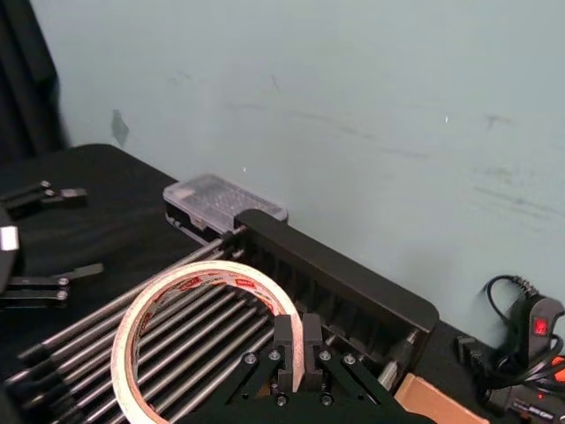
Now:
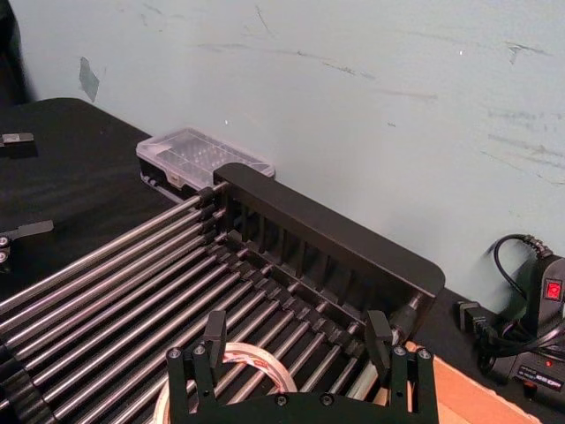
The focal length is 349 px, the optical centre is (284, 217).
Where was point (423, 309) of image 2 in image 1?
[419, 343]
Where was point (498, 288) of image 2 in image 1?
[494, 324]
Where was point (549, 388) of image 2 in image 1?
[542, 419]
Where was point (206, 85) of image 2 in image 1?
[227, 137]
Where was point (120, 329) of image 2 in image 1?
[151, 358]
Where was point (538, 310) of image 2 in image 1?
[528, 345]
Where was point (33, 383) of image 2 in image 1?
[77, 406]
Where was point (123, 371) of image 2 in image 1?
[154, 396]
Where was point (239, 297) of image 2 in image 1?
[256, 330]
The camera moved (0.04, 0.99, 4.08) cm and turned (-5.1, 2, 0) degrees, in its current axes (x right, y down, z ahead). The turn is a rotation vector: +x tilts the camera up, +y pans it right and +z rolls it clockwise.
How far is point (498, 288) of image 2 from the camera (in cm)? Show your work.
Same point in image 1: (494, 324)
Lens distortion: small
Without the rotation = (494, 324) rotated by (5.1, -2, 0) degrees = (473, 289)
Disparity in x = 473 − 498 = -25 px
Pixels from centre = 473 − 284 = 189 px
Depth = (focal length × move right − pixels from centre × move ahead) ÷ disparity = (349 × 0.04 − 189 × 4.08) ÷ (-25) = (13.96 − 771.12) ÷ (-25) = -757.16 ÷ (-25) = 30.3 cm
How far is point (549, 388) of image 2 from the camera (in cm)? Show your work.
Same point in image 1: (542, 419)
Lens distortion: small
Without the rotation = (542, 419) rotated by (5.1, -2, 0) degrees = (513, 375)
Disparity in x = 513 − 549 = -36 px
Pixels from centre = 513 − 284 = 229 px
Depth = (focal length × move right − pixels from centre × move ahead) ÷ disparity = (349 × 0.04 − 229 × 4.08) ÷ (-36) = (13.96 − 934.32) ÷ (-36) = -920.36 ÷ (-36) = 25.6 cm
